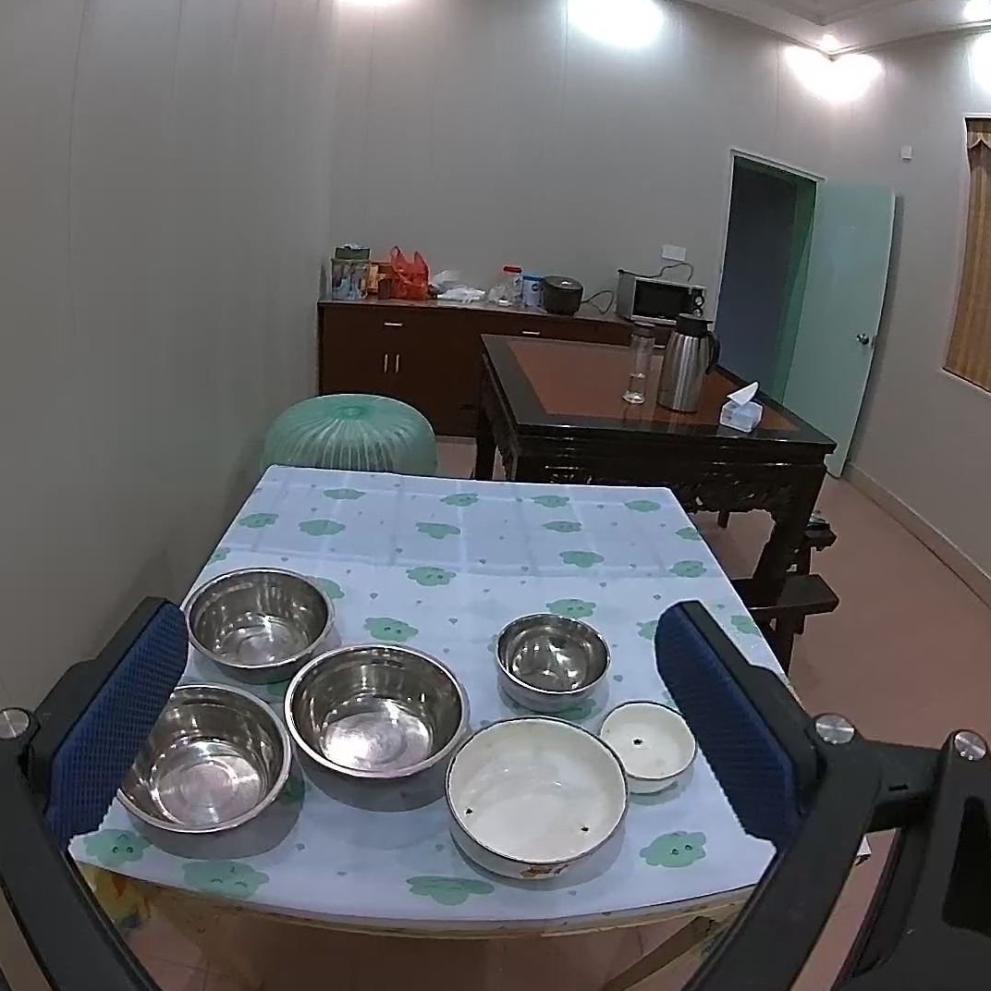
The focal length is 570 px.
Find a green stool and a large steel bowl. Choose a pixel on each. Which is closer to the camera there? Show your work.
Green stool: at (348, 431), depth ~ 167.4 cm
Large steel bowl: at (364, 710), depth ~ 55.7 cm
Compare the depths: 55.7 < 167.4
Answer: large steel bowl
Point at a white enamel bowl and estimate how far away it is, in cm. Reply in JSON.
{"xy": [533, 789], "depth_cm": 46.5}
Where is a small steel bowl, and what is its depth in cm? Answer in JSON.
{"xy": [210, 768], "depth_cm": 45.7}
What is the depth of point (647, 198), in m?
3.171
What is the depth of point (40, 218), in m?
0.654
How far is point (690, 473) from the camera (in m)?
1.339
